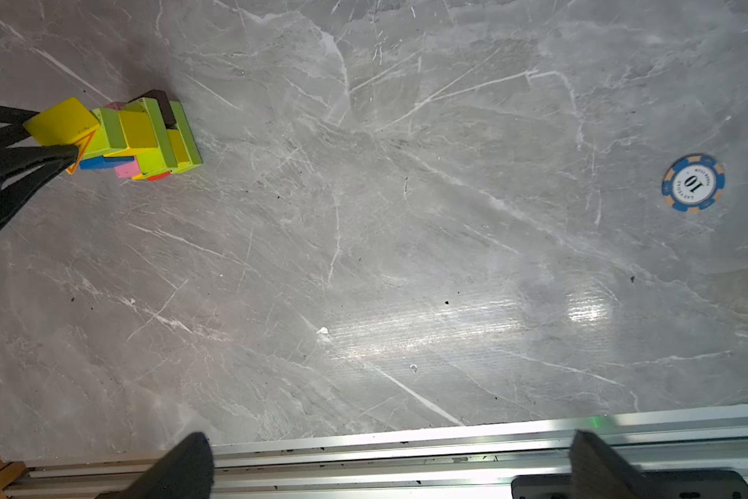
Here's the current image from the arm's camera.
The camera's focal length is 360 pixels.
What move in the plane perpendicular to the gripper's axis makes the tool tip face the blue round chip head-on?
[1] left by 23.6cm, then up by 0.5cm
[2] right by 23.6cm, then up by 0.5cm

[2] right by 23.6cm, then up by 0.5cm

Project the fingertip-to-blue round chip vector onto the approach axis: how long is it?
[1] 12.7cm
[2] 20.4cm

[2] 20.4cm

